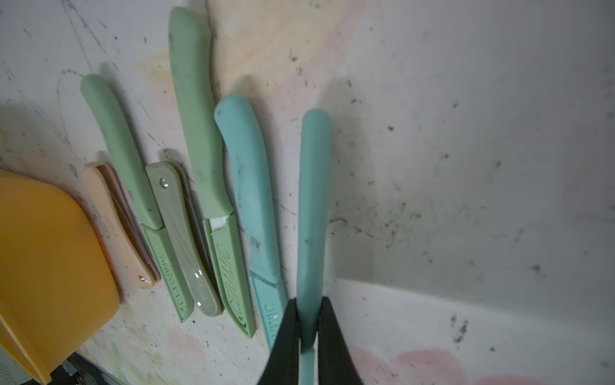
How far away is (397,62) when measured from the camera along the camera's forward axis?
0.068m

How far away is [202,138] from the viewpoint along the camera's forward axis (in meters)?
0.098

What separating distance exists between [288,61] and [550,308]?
0.124m

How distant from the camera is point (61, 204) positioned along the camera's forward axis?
174mm

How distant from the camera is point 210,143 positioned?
99mm

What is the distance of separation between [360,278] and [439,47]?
0.088 m

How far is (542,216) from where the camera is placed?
0.067 m

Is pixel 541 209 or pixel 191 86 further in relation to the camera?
pixel 191 86

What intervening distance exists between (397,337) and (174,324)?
0.650 ft

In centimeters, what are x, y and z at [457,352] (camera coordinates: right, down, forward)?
(6.7, 6.7, 9.5)

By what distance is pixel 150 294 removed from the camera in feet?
0.652

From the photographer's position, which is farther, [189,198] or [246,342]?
[246,342]

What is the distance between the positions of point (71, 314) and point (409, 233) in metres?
0.265

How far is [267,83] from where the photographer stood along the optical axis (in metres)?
0.087

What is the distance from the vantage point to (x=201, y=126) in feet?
0.315

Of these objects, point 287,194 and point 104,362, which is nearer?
point 287,194

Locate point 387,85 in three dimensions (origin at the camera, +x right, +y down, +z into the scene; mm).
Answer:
(27, -32, 71)

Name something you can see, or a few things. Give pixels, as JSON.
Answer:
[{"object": "teal fruit knife", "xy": [313, 200]}]
